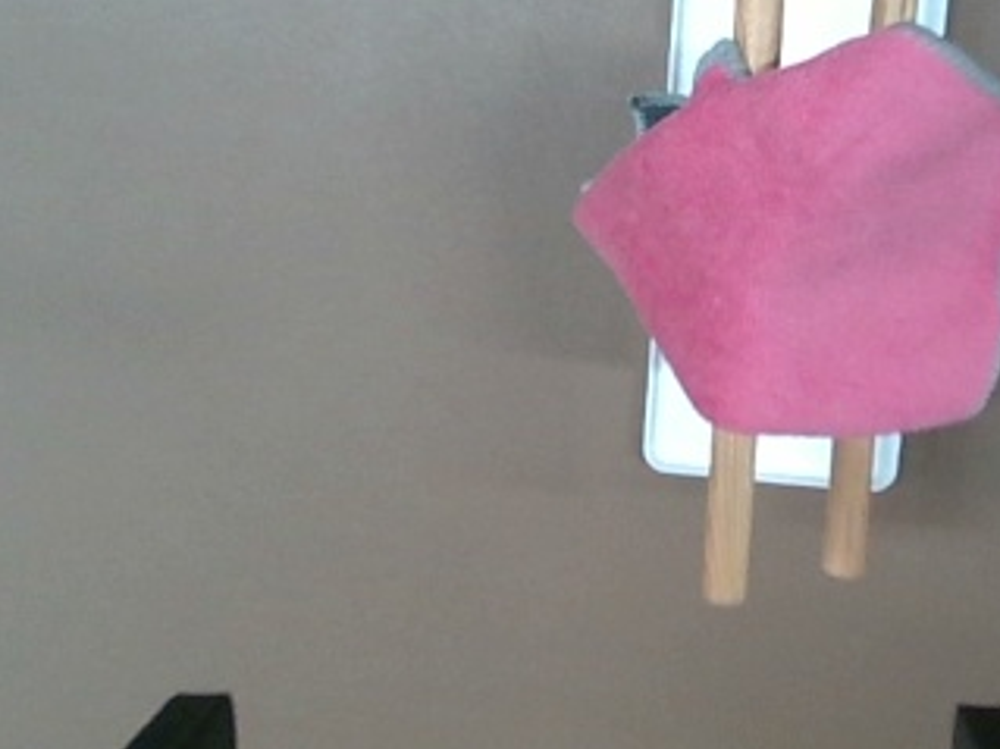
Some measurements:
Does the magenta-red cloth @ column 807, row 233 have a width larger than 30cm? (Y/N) N
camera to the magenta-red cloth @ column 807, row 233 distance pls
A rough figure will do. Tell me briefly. 36cm from the camera.
